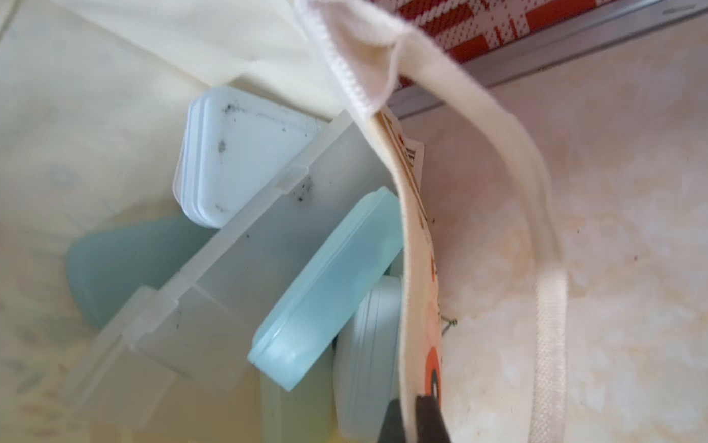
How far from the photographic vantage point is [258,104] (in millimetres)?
208

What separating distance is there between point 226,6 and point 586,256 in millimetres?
277

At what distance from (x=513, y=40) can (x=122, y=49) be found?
0.362 meters

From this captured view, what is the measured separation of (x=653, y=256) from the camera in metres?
0.216

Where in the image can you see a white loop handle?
(547, 303)

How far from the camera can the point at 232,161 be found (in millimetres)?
203

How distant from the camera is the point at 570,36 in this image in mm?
317

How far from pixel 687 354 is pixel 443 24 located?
1.209ft

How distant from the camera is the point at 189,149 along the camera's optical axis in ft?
0.667

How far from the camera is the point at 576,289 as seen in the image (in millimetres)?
247

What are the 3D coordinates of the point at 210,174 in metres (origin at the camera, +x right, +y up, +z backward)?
(-0.074, 0.023, -0.200)

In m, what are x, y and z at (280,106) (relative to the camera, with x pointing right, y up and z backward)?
(-0.041, 0.063, -0.215)

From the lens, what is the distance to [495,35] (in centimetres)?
37.5

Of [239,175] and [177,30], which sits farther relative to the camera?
[239,175]

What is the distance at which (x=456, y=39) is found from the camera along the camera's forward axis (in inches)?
15.61

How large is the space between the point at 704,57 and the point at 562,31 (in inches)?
5.24

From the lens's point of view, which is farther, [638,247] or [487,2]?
[487,2]

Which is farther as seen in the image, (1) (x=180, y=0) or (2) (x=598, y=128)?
(2) (x=598, y=128)
